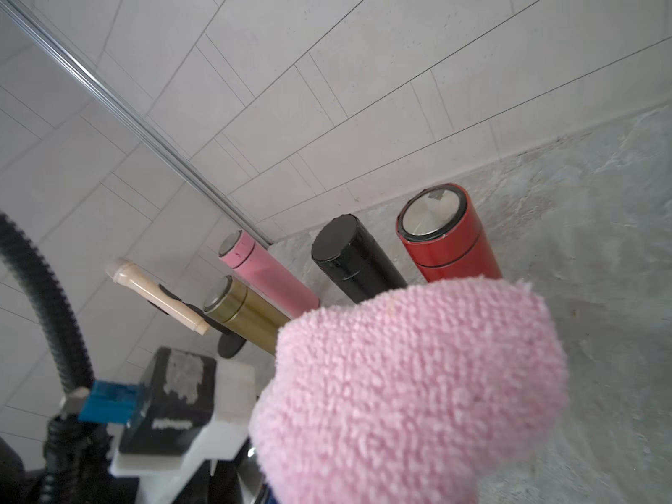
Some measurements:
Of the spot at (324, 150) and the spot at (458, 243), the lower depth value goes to the spot at (458, 243).
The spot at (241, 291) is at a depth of 0.425 metres.
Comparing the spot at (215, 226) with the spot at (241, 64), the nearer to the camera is the spot at (241, 64).
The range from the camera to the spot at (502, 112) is 0.501 metres.
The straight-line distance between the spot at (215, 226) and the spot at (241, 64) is 0.488 metres.
